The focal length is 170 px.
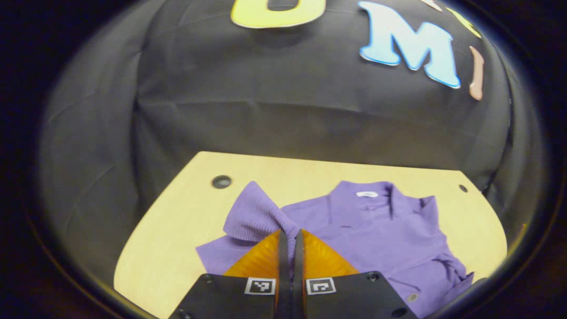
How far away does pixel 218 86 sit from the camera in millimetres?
496

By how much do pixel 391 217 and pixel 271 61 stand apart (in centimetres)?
58.5

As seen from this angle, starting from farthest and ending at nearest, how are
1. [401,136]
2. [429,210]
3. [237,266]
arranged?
[401,136] > [429,210] > [237,266]

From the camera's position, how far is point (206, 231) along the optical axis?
0.892ft

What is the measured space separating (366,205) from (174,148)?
30.51 inches

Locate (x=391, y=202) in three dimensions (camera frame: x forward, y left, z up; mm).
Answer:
(345, -266, -121)

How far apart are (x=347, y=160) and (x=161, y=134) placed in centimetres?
80.6

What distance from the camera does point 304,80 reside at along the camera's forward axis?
0.446m

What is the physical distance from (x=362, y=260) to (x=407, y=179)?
0.414 m

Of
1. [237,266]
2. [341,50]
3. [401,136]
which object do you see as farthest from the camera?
[401,136]

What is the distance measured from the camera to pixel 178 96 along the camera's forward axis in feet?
1.754

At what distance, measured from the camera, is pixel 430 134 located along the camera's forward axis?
45.9cm

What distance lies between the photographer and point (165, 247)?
224 mm

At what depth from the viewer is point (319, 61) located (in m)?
0.411

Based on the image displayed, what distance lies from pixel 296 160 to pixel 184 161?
1.646ft

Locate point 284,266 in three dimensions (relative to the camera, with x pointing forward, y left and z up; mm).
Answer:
(82, 1, -72)

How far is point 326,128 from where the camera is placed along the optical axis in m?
0.496

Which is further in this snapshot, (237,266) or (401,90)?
(401,90)

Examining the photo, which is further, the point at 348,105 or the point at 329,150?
the point at 329,150

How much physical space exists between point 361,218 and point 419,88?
0.514 m

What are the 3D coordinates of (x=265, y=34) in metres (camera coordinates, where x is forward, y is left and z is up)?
(0.396, 0.065, 0.454)

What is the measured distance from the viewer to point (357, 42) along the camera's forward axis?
1.171 ft

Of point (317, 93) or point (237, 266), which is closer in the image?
point (237, 266)
